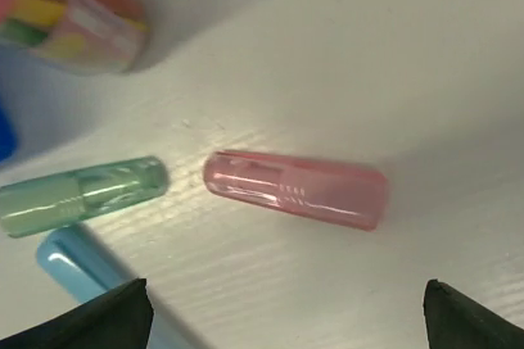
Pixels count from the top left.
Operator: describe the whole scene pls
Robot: A wrist or gripper camera looks down at a light surface with a shiny pink cylinder near the middle and green and blue ones to its left. A blurry container with multicolored contents is cut off at the top left, and something bright blue shows at the left edge. Two dark gripper fingertips poke in from the bottom.
Operator: gap between jaw tips and the pink marker at pixel (294, 190)? Roughly is fine.
Robot: Around 0.09m.
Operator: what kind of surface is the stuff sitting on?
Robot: A pale, off-white, slightly shiny flat surface.
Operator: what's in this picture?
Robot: Pink, green and blue marker-like cylinders lie on a pale surface, with a container of colorful items partly in view at the top left and dark gripper fingers at the bottom.
